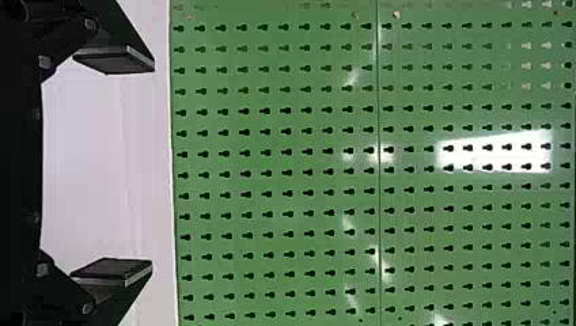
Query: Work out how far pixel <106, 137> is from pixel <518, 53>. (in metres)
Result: About 1.037m, straight-line.
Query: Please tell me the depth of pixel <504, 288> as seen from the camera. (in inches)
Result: Depth: 29.7in.
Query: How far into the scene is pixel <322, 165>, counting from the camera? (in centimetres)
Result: I'd estimate 73.1cm.
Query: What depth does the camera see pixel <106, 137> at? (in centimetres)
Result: Pixel <106, 137> sits about 68.4cm away.
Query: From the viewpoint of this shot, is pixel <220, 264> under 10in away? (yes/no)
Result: no
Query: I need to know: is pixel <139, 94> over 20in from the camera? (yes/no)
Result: yes
